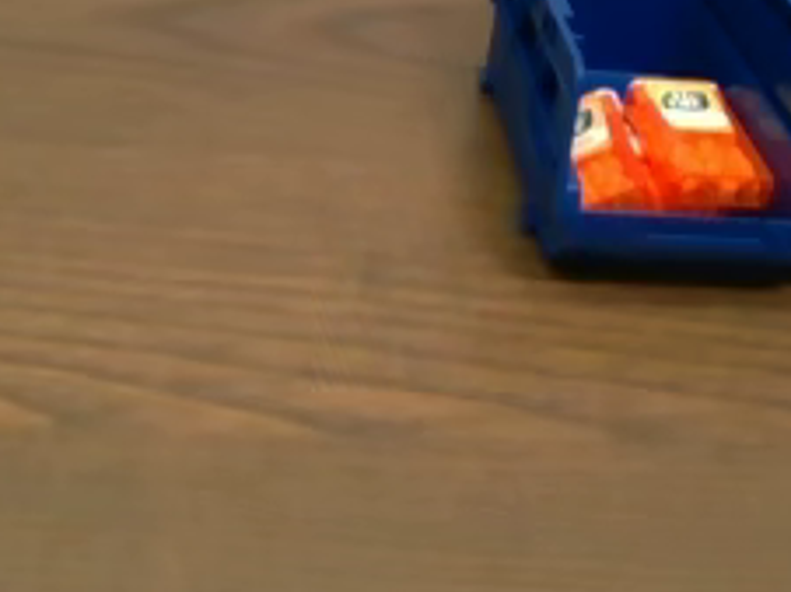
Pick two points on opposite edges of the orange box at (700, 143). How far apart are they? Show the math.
True size ≈ 3.4 cm
Opposite edges: (650, 162), (739, 129)
Size in the image = √((739 − 650)² + (162 − 129)²) = 95 px
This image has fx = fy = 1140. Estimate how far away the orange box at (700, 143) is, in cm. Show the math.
Distance from the camera = focal length × true size ÷ size in the image = 1140 × 3.4 ÷ 95 = 40.8 cm
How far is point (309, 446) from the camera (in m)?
0.318
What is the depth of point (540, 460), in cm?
32.0
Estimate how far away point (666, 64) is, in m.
0.497
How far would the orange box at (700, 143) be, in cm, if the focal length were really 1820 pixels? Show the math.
Distance from the camera = focal length × true size ÷ size in the image = 1820 × 3.4 ÷ 95 = 65.1 cm
